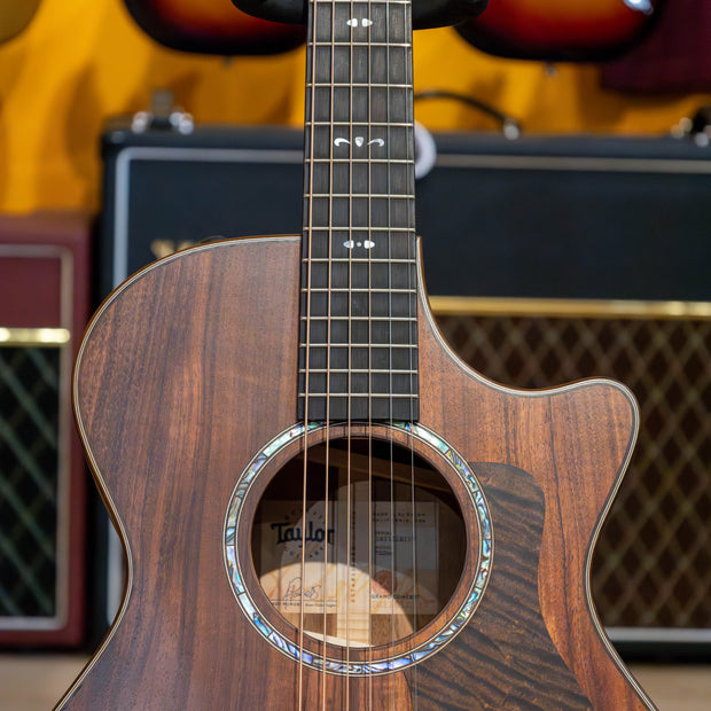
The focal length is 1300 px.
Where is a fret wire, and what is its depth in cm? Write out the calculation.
Location: (359, 370)
Opposite edges: (298, 370), (416, 372)
Apparent size = √((416 - 298)² + (372 - 370)²) = 118 px
Real size ≈ 5.8 cm
Distance = focal length × real size / apparent size = 1300 × 5.8 / 118 = 63.9 cm
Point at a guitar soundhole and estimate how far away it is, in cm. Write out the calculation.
Location: (359, 546)
Opposite edges: (226, 539), (492, 551)
Apparent size = √((492 - 226)² + (551 - 539)²) = 266 px
Real size ≈ 13.5 cm
Distance = focal length × real size / apparent size = 1300 × 13.5 / 266 = 66.0 cm
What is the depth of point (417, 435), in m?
0.63
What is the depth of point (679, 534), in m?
0.91
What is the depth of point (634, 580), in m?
0.91
